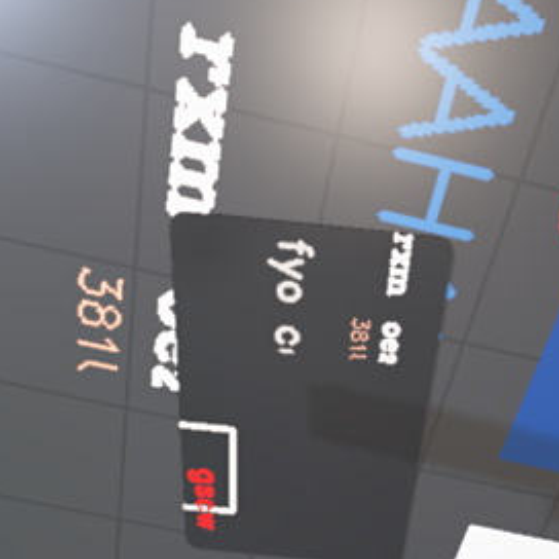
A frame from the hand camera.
How far away from the viewer does the card seen at (303, 383) sit? Answer in centimetres.

Approximately 14.8 cm.

What's the depth to the spot at pixel (282, 407)? Answer in centimetres.

Approximately 15.1 cm.

Checking: how far is the spot at pixel (179, 66) from my camera right now? Answer in centimetres.

Approximately 12.9 cm.

What distance is there between the spot at pixel (282, 407) and the card seen at (303, 383)? Answer in centimetres.

Approximately 0.8 cm.

Is the spot at pixel (70, 510) at a shallower depth than the spot at pixel (208, 266)?

Nope.

